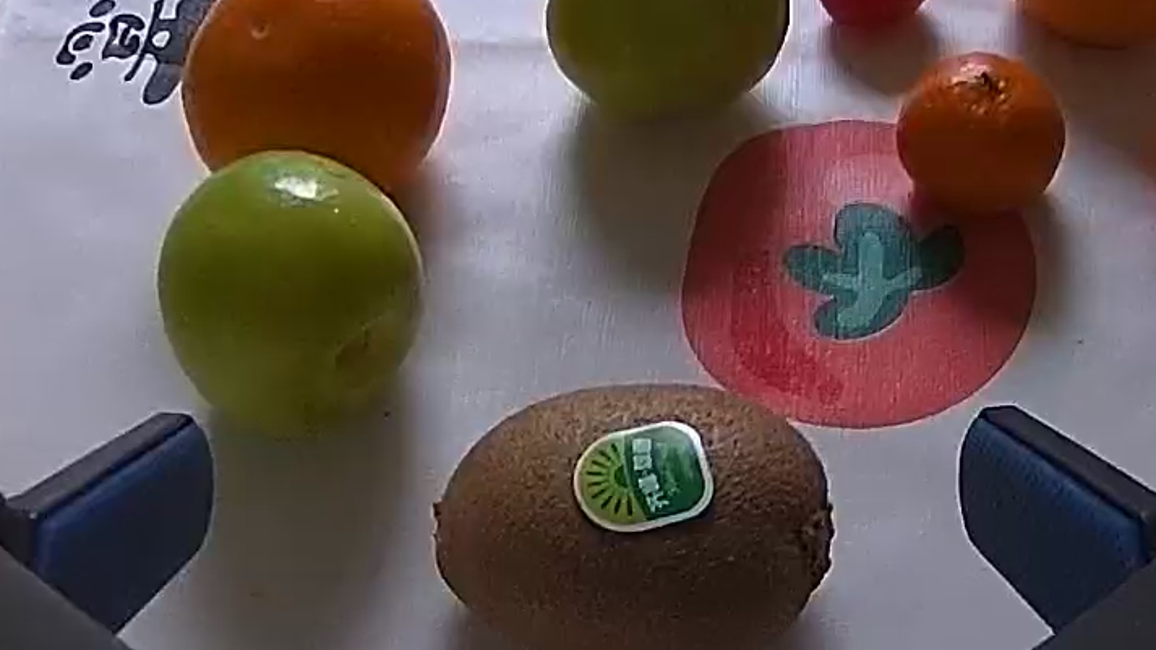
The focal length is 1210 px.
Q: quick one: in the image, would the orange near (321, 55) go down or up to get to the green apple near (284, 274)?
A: down
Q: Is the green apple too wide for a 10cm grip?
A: nope
